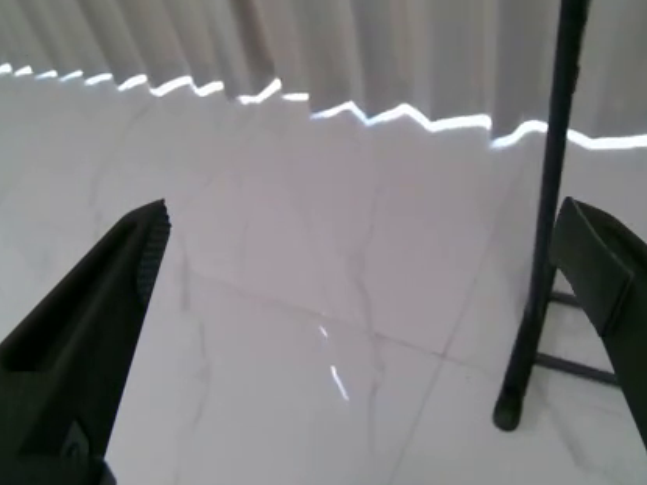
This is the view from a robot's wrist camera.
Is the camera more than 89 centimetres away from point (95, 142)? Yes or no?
yes
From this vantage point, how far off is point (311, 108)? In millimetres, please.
It's about 1581 millimetres away.
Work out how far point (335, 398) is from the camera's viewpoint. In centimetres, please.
It's 91.2 centimetres away.
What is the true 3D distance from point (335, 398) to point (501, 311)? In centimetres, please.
About 35.5 centimetres.
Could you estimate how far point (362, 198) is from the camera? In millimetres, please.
About 1263 millimetres.
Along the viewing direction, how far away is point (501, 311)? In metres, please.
Depth: 0.973 metres.
